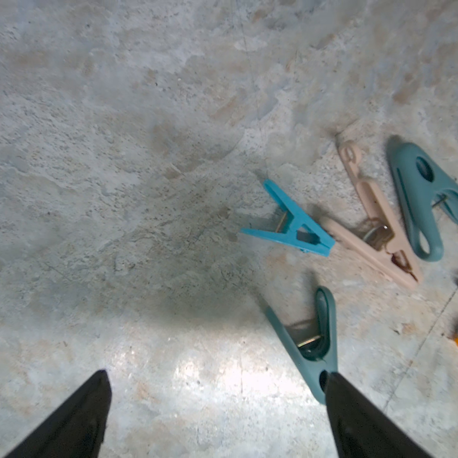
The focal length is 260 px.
How far is the blue clothespin at (315,242) from where the fingertips are? No need to be exact. Reply in plain English. Answer: Around 80 millimetres, I'd say.
The skewed dark teal plastic clothespin at (427,188), left of the hand or right of it? Reply in plain English. Answer: Confirmed: right.
Still short of the skewed dark teal plastic clothespin at (427,188) after the jaws advance 110 millimetres straight ahead? Answer: No
